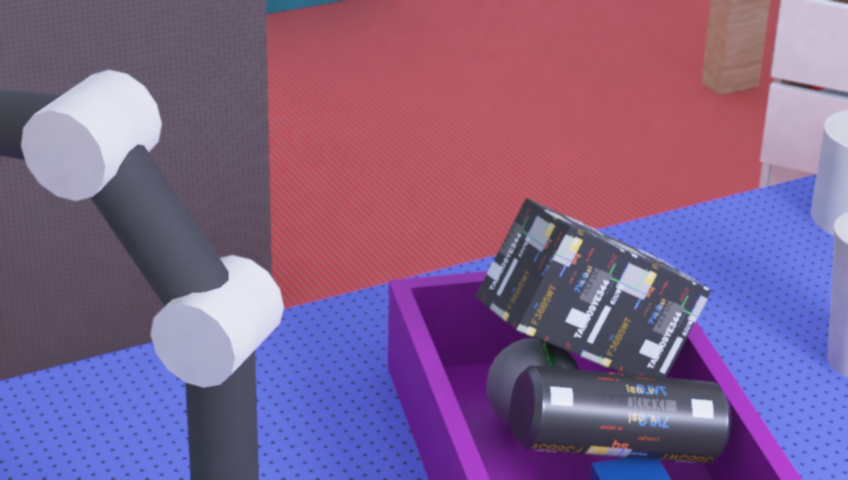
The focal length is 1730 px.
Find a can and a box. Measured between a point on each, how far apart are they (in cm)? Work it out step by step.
Can: at (619, 415), depth ≈ 108.0 cm
Box: at (591, 293), depth ≈ 112.9 cm
Difference across the image ≈ 7.6 cm
Depth difference = 112.9 - 108.0 = 4.9 cm
Total distance = √(difference across the image² + depth difference²) = √(7.6² + 4.9²) = 9.0 cm
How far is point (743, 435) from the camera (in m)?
1.105
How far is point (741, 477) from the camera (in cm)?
111.5
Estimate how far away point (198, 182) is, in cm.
271.3
